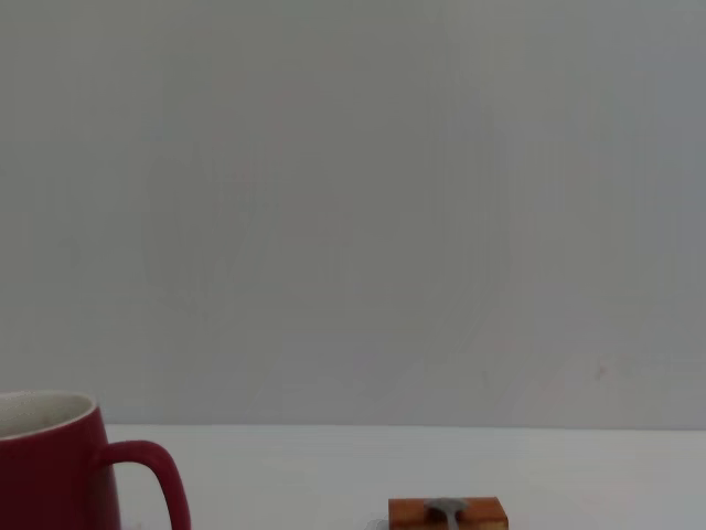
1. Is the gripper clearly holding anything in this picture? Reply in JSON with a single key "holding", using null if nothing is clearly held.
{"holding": null}
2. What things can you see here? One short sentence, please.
There is a dark red mug with a pale inside and an orange-brown block with a grey piece on it, on a white surface in front of a plain grey wall.
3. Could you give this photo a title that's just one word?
Tabletop
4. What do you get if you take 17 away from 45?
It's 28.
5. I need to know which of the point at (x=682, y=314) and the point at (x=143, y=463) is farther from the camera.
The point at (x=682, y=314).
